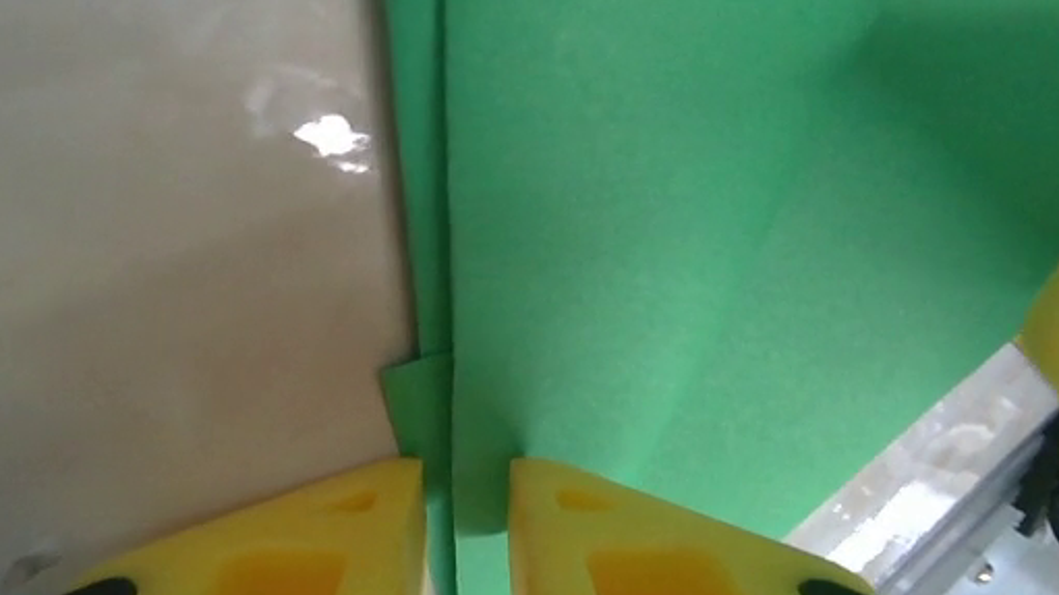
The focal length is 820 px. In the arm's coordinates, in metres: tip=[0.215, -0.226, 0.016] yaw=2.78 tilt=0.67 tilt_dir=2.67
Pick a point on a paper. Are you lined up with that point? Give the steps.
Paper: pixel (684, 110)
Spot straight below the gripper: (465, 490)
Error right in the image ≈ 0.028 m
Error up in the image ≈ 0.042 m
Image right, in the arm's axes = (cos(yaw), sin(yaw)) = (cos(2.78), sin(2.78)) = (-0.935, 0.354)
Image up, in the arm's axes = (-sin(yaw), cos(yaw)) = (-0.354, -0.935)
Move = error right · image right + error up · image up = 0.028 · (-0.935, 0.354) + 0.042 · (-0.354, -0.935) = (-0.041, -0.029) m
New position = tip + move = (0.215, -0.226) + (-0.041, -0.029) = (0.174, -0.255) m
Distance to move = √((-0.041)² + (-0.029)²) = 0.050 m
Lined up (within 0.02 m)? 0.050 ≥ 0.02, so no
